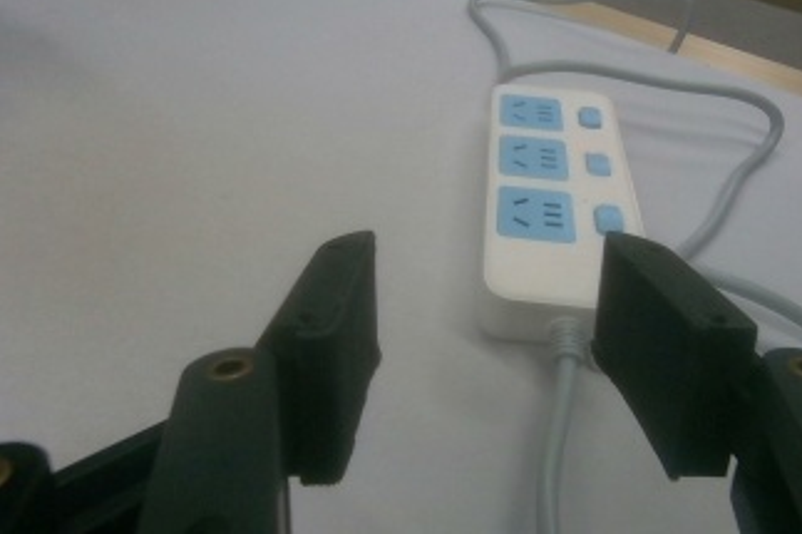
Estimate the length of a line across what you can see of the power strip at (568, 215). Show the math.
True size: about 6.9 cm
Edges: (487, 211), (639, 219)
Size in pixels = sqrt((639 - 487)^2 + (219 - 211)^2) = 152 px
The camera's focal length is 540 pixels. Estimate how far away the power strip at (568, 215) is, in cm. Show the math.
Distance from the camera = focal length * true size / size in pixels = 540 * 6.9 / 152 = 24.5 cm
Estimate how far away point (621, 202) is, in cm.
25.2
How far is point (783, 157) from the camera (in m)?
0.336
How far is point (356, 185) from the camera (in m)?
0.291
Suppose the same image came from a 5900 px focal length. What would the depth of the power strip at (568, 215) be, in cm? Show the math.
Distance from the camera = focal length * true size / size in pixels = 5900 * 6.9 / 152 = 267.8 cm
